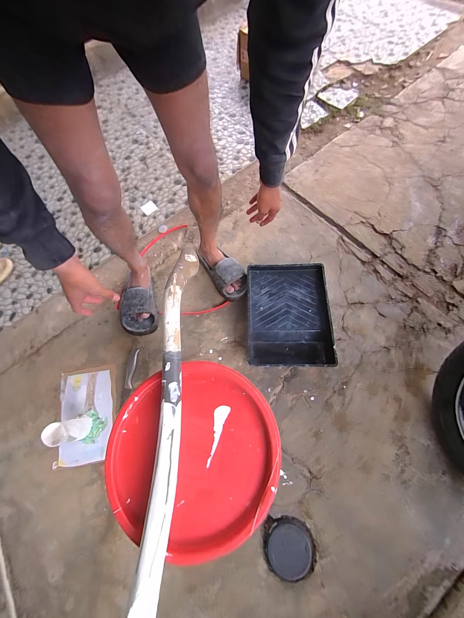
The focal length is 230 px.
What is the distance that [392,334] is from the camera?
800 millimetres

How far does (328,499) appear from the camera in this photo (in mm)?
647

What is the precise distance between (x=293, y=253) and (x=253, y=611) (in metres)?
1.044

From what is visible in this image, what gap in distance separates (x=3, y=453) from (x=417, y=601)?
1.198 meters

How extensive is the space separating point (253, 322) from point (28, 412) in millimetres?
799

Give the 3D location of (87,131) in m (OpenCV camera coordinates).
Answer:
(-0.244, -0.299, 0.395)

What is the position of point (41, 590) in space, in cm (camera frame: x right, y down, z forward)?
(-48.5, 71.8, 59.7)

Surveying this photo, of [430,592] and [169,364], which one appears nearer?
[169,364]

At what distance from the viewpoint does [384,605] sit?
0.567m

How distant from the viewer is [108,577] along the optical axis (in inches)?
23.91

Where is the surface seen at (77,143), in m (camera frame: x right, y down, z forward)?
(-0.258, -0.277, 0.392)

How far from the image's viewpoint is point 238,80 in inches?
47.97

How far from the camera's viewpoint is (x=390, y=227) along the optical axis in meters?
0.910

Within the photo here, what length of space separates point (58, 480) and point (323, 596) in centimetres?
78.0

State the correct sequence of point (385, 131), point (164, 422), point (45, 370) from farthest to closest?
point (385, 131), point (45, 370), point (164, 422)

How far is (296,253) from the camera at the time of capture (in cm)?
93.5

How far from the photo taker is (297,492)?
663 mm

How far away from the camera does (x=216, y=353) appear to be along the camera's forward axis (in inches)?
32.29

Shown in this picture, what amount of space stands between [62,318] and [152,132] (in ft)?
3.265

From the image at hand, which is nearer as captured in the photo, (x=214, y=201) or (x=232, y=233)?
(x=214, y=201)

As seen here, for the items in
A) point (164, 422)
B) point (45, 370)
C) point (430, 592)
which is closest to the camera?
point (164, 422)

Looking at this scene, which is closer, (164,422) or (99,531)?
(164,422)

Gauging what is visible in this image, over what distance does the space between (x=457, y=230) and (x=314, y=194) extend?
1.760 ft
